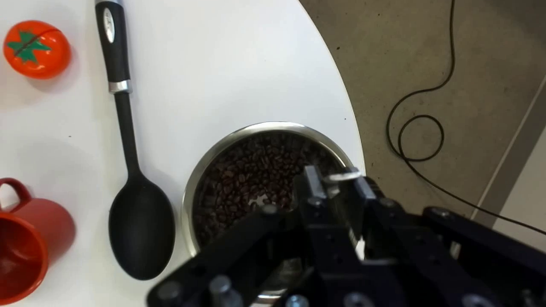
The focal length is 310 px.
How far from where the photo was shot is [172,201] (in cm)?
38.8

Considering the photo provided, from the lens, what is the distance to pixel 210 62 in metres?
0.381

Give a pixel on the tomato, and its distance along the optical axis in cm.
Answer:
(36, 49), 31.1 cm

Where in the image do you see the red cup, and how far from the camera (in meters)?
(53, 226), 0.323 meters

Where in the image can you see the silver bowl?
(203,164)

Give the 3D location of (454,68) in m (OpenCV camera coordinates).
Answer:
(0.738, -0.344, 1.273)

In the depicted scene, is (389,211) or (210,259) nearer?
(210,259)

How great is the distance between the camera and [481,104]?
1309 mm

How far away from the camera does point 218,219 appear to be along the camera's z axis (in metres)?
0.371

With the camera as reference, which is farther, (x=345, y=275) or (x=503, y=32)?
(x=503, y=32)

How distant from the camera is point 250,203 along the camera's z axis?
1.269 feet

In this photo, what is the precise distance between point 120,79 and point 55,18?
0.105 m

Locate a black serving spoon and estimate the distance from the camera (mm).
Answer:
(140,226), 353 mm

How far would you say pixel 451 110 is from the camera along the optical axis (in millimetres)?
1294

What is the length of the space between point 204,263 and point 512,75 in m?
1.637

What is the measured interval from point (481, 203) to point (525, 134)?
332 mm

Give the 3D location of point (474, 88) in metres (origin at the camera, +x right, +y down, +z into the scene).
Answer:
(0.835, -0.267, 1.296)

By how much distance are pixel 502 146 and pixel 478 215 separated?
31.2cm

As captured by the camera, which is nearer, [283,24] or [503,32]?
[283,24]

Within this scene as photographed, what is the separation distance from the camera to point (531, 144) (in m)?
1.257

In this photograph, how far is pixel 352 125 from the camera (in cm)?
41.7
